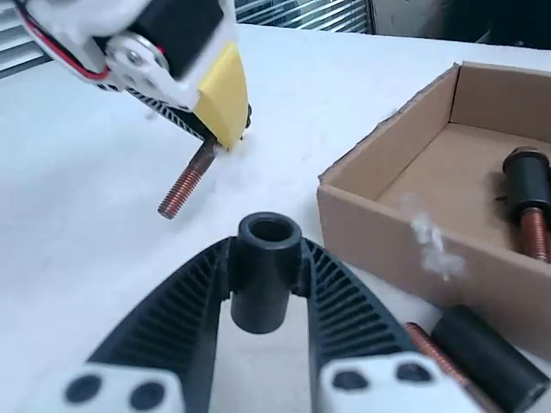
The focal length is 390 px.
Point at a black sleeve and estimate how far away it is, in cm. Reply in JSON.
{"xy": [263, 297], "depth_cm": 11.9}
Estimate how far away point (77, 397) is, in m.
0.071
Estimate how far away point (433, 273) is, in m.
0.150
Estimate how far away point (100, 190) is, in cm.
28.6
